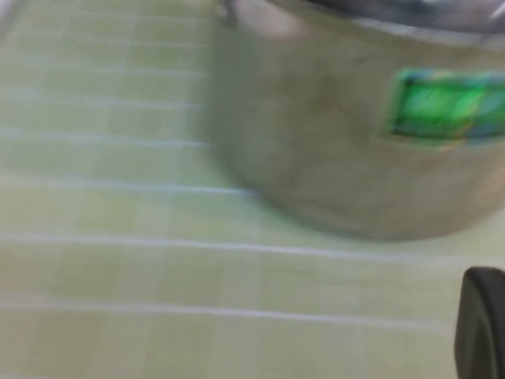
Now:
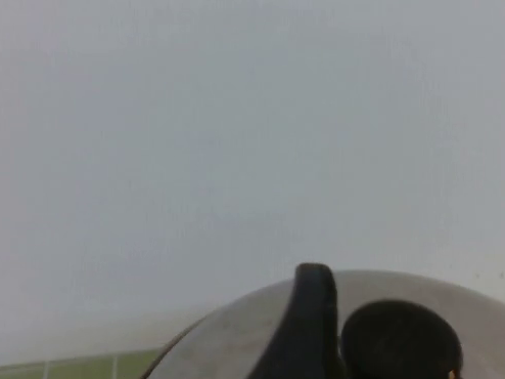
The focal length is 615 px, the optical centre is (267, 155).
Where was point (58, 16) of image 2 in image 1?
out of view
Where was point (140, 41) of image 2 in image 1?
out of view
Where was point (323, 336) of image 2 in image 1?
on the gripper
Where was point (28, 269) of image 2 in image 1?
out of view
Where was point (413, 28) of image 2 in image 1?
out of view
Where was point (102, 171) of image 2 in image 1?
out of view
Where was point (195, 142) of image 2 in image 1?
out of view
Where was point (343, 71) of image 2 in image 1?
out of view
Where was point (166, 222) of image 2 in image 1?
out of view
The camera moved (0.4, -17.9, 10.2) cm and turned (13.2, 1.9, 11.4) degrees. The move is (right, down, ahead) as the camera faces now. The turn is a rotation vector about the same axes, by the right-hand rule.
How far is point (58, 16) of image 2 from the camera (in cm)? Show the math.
Match in image 1: out of view, so can't triangulate
Depth ≈ 35.7 cm
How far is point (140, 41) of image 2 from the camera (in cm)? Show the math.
Match in image 1: out of view, so can't triangulate
Depth ≈ 37.0 cm
